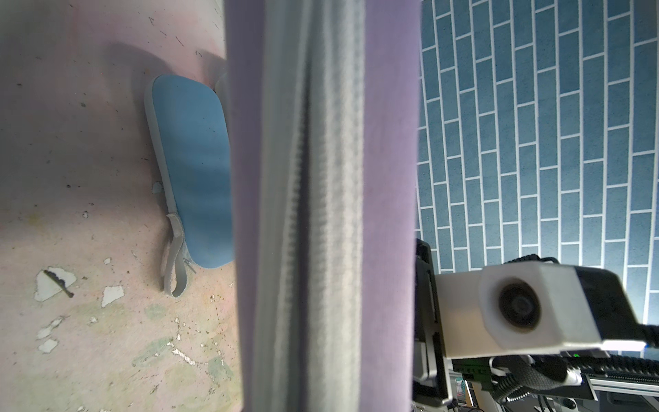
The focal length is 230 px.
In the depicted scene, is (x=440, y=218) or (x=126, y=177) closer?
(x=126, y=177)

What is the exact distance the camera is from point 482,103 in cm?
60.0

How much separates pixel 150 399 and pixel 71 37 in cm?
28.1

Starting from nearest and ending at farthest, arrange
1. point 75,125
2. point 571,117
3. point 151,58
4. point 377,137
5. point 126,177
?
point 377,137, point 75,125, point 126,177, point 151,58, point 571,117

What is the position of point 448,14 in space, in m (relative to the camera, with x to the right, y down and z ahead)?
(0.324, -0.495, 0.592)

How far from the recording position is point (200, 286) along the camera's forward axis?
0.853 ft

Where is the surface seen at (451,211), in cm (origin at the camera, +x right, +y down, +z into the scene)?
(37.8, -2.4, 67.0)

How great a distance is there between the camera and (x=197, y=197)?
8.52 inches

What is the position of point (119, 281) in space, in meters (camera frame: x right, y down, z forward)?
(-0.166, 0.046, 0.190)

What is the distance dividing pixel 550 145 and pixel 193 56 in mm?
774

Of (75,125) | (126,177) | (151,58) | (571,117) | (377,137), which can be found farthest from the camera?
(571,117)

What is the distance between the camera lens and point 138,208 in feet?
0.68

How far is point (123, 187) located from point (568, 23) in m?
0.89

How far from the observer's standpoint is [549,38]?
1.760 feet

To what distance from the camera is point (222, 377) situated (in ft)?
0.91

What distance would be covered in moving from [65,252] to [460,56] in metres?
0.81

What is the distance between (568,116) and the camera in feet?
1.80

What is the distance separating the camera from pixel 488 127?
60.4 cm

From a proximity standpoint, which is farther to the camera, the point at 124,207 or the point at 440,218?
the point at 440,218

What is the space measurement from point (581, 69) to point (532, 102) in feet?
0.33

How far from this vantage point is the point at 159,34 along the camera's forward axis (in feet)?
0.79

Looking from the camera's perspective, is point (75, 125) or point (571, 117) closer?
point (75, 125)

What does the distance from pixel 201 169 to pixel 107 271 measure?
0.349ft
